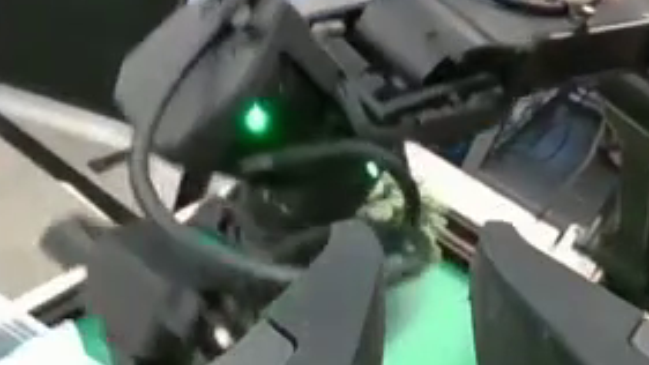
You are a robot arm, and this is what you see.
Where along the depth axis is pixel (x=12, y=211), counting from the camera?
Approx. 1884 mm.
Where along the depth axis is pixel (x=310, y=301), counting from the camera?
Approx. 78 mm.
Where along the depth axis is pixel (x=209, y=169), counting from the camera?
Approx. 294 mm.
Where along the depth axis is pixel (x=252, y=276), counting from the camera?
Approx. 291 mm.
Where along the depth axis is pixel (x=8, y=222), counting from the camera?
Approx. 1844 mm.
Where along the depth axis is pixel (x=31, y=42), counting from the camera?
Approx. 2136 mm.
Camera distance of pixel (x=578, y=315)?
Approx. 74 mm.
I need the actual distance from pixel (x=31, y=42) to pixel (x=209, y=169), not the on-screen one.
Approx. 2043 mm.
